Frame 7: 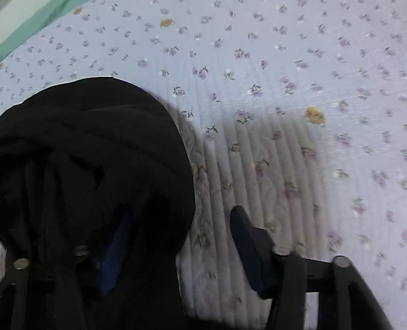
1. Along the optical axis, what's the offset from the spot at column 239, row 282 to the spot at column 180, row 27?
by 7.2cm
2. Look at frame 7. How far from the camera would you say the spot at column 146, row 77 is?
Close to 23.0cm.
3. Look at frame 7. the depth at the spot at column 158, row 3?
I'd estimate 24.9cm.
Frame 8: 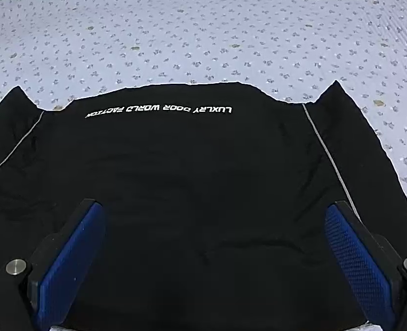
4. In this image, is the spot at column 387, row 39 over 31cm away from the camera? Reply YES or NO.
YES
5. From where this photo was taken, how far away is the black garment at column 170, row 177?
Roughly 27.6cm.
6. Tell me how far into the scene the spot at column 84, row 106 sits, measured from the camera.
It's roughly 36.5cm from the lens.
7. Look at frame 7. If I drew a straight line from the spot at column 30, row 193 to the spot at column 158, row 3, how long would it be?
I get 31.2cm.
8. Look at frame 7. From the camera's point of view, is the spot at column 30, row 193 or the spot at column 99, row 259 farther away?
The spot at column 30, row 193, I'd say.
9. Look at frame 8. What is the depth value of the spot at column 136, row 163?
I'd estimate 28.7cm.
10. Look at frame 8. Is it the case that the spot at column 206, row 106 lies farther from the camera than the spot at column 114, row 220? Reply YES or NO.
YES
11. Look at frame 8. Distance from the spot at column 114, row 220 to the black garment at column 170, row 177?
Close to 6.4cm.
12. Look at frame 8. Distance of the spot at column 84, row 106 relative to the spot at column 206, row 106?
Around 16.1cm.
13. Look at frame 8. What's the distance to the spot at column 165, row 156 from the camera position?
29.1cm from the camera.
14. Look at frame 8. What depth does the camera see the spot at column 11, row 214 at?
Depth: 25.9cm.
